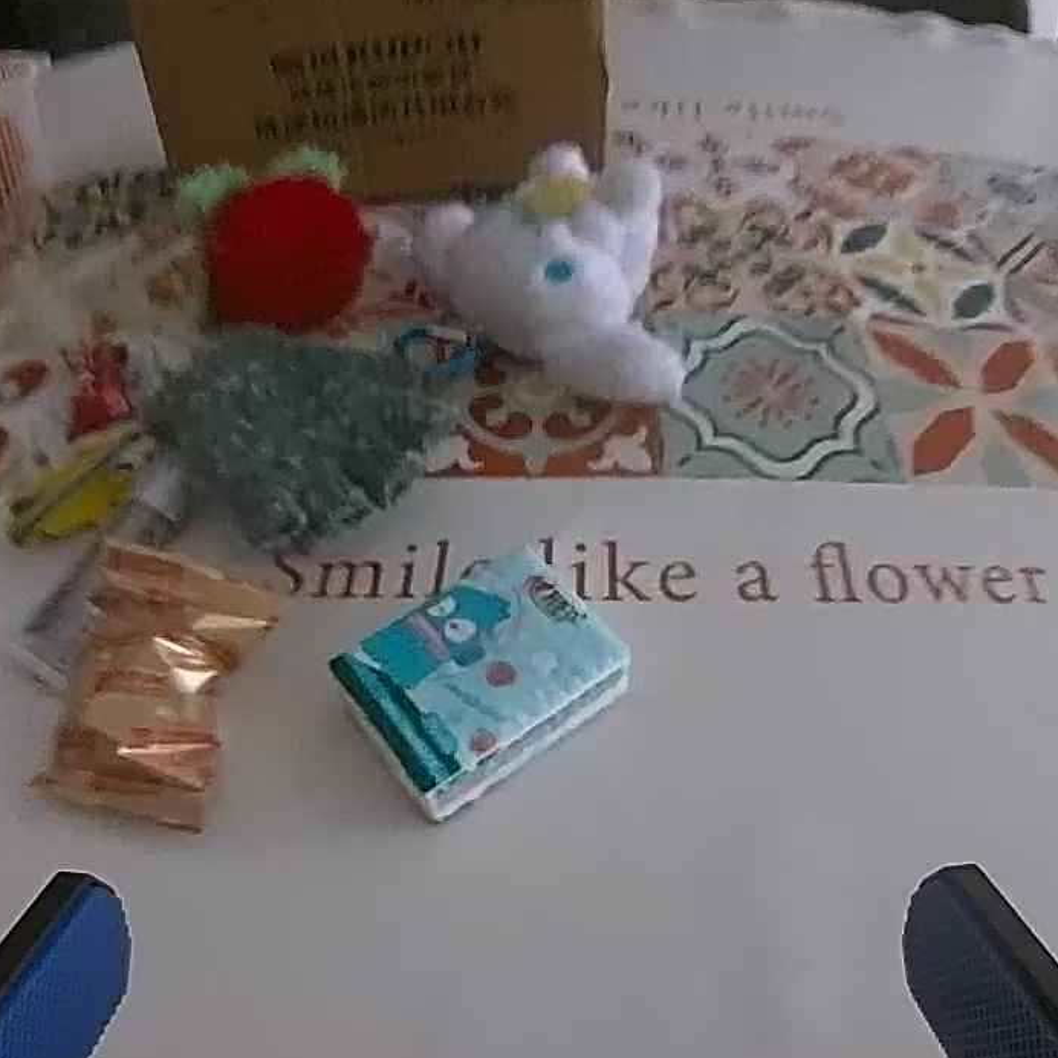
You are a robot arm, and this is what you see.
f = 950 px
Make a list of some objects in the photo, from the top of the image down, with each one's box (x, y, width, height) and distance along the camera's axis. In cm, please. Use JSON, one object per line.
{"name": "white plush toy", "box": [414, 145, 271, 260], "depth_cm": 34.2}
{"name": "red plush toy", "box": [203, 173, 170, 160], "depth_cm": 37.3}
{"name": "gray-green plush toy", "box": [144, 329, 309, 223], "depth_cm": 31.8}
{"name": "copper foil snack packet", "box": [32, 544, 249, 286], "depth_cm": 25.9}
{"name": "blue tissue pack", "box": [329, 547, 301, 274], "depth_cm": 25.8}

